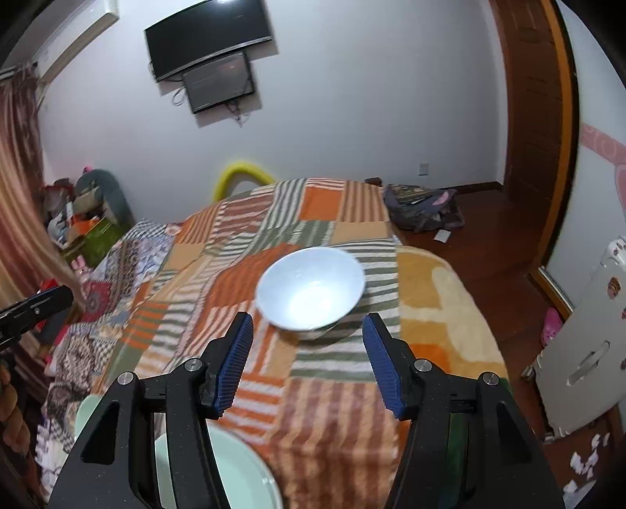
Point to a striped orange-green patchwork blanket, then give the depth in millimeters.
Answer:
(336,396), 232 millimeters

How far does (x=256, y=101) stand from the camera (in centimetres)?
118.3

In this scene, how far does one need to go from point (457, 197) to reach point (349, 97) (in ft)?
3.719

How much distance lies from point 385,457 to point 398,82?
5.636ft

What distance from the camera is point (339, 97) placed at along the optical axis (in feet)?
3.971

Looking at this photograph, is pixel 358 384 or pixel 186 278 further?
pixel 186 278

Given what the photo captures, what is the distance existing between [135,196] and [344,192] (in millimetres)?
1556

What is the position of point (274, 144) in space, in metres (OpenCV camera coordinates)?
(-0.194, -0.713, 1.366)

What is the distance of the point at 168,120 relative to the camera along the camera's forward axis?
115.7 cm

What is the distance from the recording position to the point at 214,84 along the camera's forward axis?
102.2 cm

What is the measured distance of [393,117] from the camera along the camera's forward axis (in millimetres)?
1298

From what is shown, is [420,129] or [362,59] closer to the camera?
[362,59]

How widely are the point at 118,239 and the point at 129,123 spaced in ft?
2.689

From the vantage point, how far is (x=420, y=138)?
138.9 centimetres

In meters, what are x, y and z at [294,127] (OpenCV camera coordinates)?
(-0.072, -0.804, 1.313)

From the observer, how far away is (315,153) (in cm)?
142.7

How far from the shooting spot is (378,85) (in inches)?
45.71

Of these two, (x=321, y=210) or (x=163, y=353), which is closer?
(x=163, y=353)
